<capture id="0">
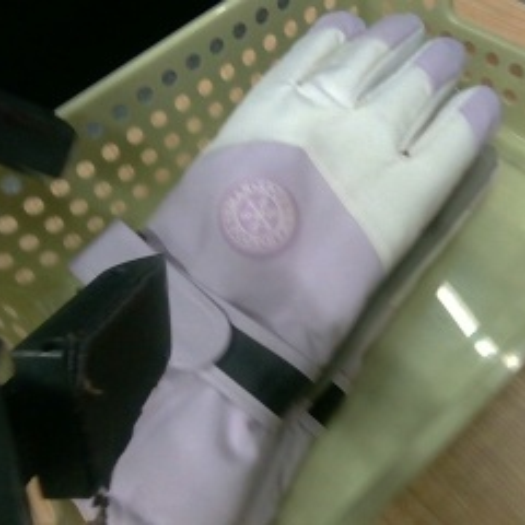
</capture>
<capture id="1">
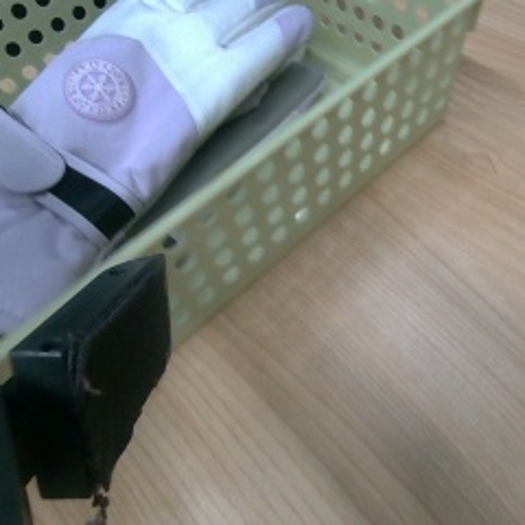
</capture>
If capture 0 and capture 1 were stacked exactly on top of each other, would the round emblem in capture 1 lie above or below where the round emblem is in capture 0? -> Above
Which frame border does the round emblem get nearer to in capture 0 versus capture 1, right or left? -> Right
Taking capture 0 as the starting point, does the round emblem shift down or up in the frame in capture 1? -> Up
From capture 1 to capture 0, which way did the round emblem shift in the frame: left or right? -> Right
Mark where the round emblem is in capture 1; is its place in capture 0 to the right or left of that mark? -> Right
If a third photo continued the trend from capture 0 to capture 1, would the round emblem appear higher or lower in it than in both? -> Higher
